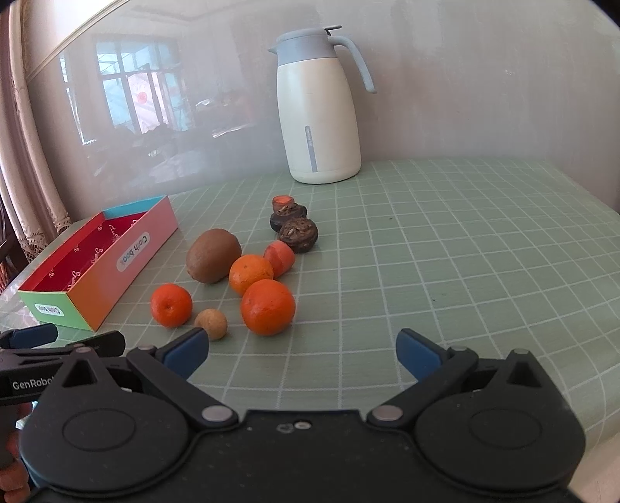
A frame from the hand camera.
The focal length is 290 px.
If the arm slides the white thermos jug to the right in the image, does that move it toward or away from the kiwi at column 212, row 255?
away from
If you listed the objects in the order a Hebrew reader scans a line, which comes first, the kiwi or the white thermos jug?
the white thermos jug
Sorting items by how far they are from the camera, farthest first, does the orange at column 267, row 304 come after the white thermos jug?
yes
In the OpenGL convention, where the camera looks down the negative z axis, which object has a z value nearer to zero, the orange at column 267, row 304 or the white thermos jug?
the orange
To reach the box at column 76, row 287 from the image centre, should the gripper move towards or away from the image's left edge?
towards
